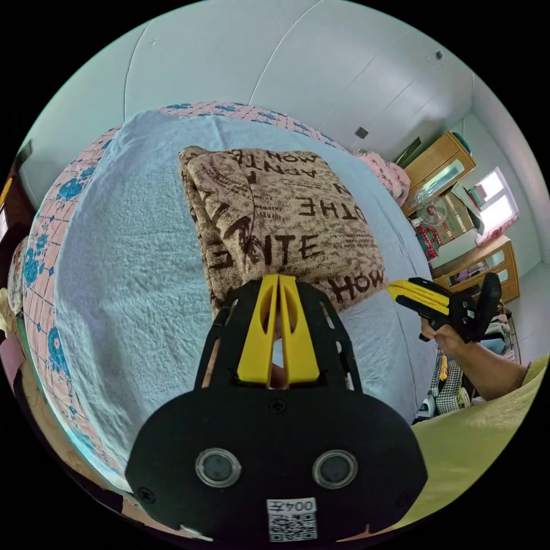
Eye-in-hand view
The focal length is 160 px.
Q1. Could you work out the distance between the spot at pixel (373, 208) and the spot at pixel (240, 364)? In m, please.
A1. Around 0.731 m.

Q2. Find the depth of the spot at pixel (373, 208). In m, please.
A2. The depth is 0.567 m.

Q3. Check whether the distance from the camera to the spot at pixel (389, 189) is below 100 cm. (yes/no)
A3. no

